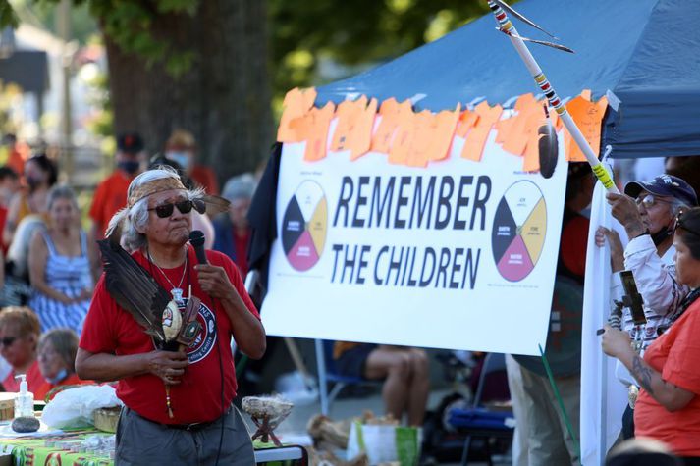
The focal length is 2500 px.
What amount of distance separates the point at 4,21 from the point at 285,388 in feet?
13.0

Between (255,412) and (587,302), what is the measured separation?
1623 millimetres

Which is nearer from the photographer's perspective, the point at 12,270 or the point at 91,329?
the point at 91,329

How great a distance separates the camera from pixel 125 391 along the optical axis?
30.4ft

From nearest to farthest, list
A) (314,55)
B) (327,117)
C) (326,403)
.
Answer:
(327,117) < (326,403) < (314,55)

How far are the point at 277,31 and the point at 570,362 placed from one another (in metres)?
27.3

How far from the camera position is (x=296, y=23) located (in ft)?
131

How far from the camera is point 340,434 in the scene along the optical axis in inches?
637

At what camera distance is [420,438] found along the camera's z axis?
16.1 m

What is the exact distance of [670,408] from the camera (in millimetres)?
8711

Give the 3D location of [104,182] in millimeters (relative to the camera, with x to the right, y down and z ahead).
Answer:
(-1966, -401, 20000)

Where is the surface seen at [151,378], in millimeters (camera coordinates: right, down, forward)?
(-726, 532, 9133)

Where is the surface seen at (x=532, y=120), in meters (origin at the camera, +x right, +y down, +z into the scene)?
(0.87, -0.54, 11.86)

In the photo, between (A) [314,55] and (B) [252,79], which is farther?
(A) [314,55]

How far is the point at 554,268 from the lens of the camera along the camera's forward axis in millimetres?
11516

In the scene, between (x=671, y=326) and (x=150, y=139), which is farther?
(x=150, y=139)

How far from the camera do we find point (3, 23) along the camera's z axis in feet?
69.2

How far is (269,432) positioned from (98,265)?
331 inches

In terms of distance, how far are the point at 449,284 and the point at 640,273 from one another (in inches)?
96.1

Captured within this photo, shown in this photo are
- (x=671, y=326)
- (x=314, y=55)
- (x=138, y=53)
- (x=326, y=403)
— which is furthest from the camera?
(x=314, y=55)

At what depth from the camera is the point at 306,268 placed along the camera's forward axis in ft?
45.2

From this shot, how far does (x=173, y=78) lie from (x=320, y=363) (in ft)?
21.6

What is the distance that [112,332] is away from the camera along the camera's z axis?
9250 mm
